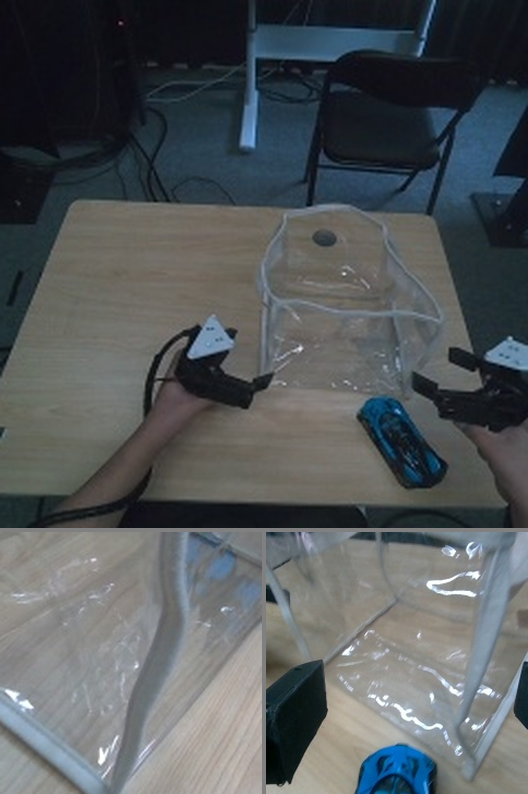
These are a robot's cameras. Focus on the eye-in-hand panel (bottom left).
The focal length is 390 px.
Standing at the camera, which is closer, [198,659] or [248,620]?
[198,659]

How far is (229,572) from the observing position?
0.310 meters

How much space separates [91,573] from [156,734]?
13.5cm

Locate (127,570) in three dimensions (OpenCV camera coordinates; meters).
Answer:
(-0.003, -0.069, 0.289)

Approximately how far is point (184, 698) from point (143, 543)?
0.510ft

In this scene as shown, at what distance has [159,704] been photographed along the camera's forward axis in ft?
0.695

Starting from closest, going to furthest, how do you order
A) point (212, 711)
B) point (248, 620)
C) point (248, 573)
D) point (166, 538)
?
1. point (166, 538)
2. point (212, 711)
3. point (248, 620)
4. point (248, 573)

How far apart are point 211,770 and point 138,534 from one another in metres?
0.211

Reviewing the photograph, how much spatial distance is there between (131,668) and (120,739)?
0.157ft

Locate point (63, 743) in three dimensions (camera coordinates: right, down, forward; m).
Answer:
(-0.033, 0.038, 0.183)

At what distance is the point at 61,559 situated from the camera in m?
0.284

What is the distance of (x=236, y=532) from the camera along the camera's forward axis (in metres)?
0.354

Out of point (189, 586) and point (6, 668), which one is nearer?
point (6, 668)

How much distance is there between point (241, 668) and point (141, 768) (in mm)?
95

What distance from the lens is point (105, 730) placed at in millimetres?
194

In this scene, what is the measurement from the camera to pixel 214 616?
270 mm

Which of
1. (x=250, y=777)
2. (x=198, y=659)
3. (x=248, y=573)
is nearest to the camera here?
(x=250, y=777)

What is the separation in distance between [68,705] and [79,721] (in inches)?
0.43

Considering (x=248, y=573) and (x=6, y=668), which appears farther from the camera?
(x=248, y=573)

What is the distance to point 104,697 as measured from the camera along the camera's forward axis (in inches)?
8.17

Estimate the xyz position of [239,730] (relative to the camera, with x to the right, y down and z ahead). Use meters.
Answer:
(0.055, 0.035, 0.210)

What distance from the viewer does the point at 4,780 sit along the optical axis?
16.6cm

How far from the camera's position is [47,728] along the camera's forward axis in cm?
18.7
